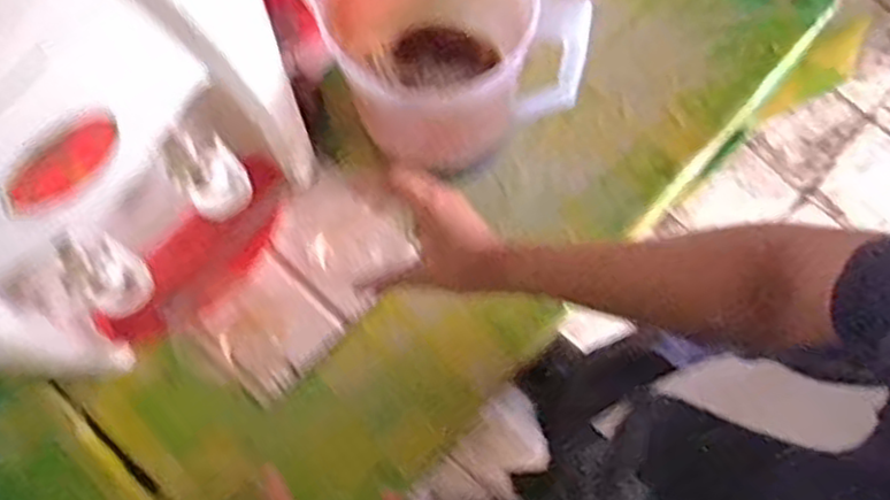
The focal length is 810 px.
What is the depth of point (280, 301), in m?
0.743
